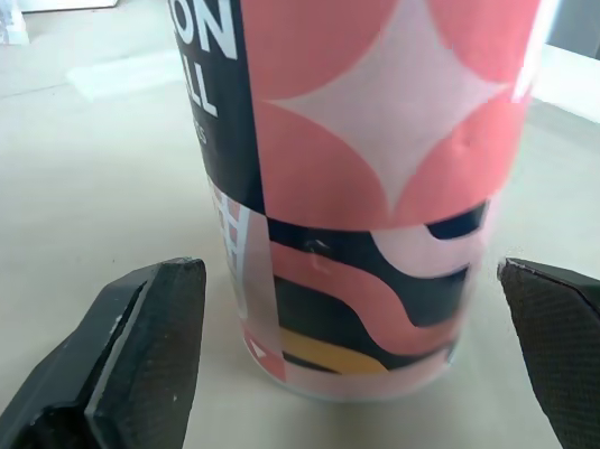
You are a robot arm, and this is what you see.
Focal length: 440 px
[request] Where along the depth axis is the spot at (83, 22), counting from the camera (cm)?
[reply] About 35.9 centimeters.
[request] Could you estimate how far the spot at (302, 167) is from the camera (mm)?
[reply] Somewhere near 72 millimeters.
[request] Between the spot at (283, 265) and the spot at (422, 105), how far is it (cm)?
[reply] Around 4.0 centimeters.
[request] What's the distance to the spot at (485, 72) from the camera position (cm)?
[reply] 6.4 centimeters.
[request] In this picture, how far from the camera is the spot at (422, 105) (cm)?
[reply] 6.5 centimeters from the camera.
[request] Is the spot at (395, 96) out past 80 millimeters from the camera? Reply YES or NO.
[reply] NO
